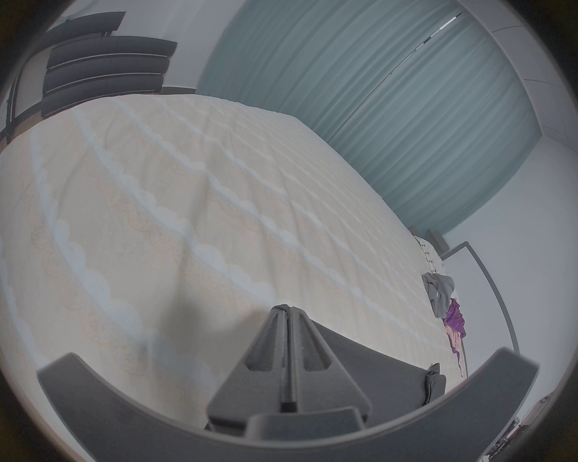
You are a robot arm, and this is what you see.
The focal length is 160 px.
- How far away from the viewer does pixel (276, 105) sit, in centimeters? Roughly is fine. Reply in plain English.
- Pixel (276, 105) sits 122 cm from the camera.
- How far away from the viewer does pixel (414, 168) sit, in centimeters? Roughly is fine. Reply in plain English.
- Pixel (414, 168) sits 115 cm from the camera.
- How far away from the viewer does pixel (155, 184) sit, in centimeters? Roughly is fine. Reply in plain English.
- Pixel (155, 184) sits 12 cm from the camera.
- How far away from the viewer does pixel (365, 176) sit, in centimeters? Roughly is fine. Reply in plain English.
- Pixel (365, 176) sits 135 cm from the camera.
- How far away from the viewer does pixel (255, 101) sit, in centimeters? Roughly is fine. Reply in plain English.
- Pixel (255, 101) sits 125 cm from the camera.
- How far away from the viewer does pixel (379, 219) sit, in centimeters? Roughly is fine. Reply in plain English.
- Pixel (379, 219) sits 57 cm from the camera.
